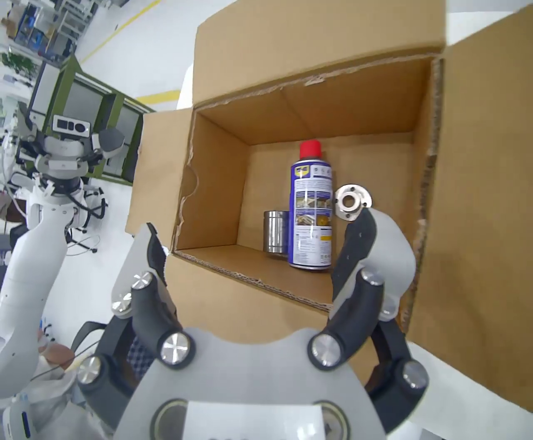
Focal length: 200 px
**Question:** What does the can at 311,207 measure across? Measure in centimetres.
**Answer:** 6.3 centimetres

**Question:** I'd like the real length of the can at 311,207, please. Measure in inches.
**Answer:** 7.7 inches

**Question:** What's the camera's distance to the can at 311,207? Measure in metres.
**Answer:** 0.284 metres

